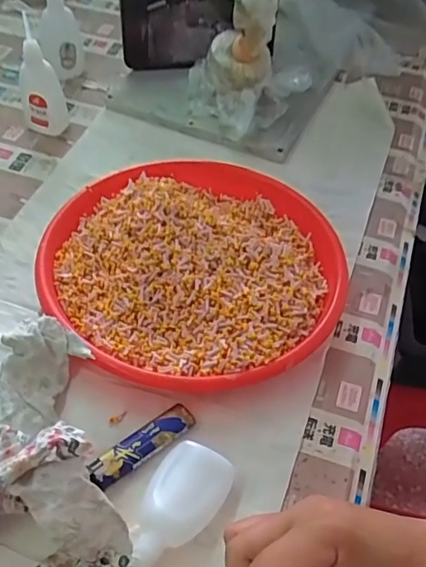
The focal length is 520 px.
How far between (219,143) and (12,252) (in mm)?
241

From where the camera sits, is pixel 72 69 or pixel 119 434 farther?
pixel 72 69

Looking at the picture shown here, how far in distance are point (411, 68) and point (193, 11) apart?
26.6 centimetres

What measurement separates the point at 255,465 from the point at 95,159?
35.4 cm

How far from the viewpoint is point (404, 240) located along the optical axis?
19.85 inches

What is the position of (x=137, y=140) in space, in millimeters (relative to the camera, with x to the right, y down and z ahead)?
(-80, -141, 586)

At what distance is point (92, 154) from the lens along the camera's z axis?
0.556m

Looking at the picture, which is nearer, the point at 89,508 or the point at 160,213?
the point at 89,508

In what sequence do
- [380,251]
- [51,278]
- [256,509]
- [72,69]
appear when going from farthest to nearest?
[72,69], [380,251], [51,278], [256,509]

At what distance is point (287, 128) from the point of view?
1.900 ft

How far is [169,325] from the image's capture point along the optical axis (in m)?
0.383

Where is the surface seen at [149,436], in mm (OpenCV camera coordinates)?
(-42, 102, 329)

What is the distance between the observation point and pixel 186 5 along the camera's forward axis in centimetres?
61.9

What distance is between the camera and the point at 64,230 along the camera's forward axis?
0.440 metres

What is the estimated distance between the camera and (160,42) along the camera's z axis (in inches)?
25.40

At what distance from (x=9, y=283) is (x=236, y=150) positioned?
0.271 metres

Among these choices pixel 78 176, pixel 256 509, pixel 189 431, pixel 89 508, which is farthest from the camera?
pixel 78 176

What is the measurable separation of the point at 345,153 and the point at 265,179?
12.0 cm

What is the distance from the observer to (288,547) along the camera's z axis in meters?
0.230

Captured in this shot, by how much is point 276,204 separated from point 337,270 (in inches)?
3.81

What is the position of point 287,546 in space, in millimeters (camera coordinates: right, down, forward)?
(36, 126, 230)

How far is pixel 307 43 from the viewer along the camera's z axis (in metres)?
0.683

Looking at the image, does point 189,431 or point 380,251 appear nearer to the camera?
point 189,431
